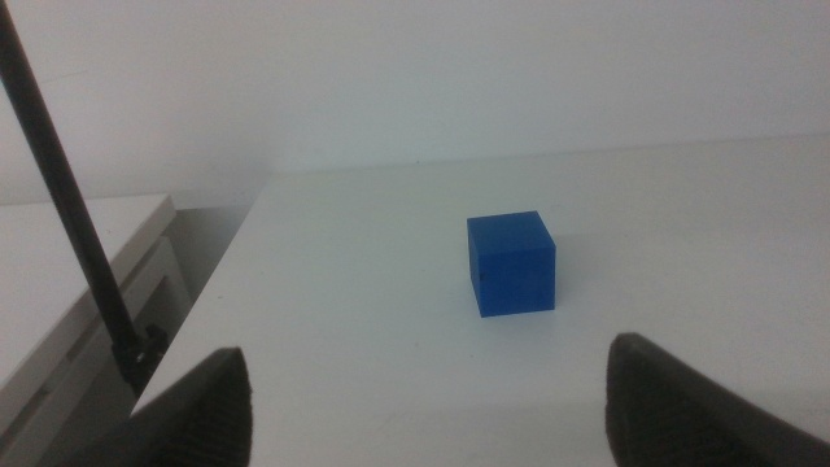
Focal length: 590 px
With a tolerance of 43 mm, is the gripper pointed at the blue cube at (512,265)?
No
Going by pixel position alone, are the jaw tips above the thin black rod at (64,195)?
No
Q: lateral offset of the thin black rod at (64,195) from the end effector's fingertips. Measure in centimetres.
Left 26.3 cm
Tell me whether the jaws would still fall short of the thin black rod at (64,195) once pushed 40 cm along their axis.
No
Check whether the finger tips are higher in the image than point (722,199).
No
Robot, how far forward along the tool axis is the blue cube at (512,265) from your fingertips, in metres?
0.243 m
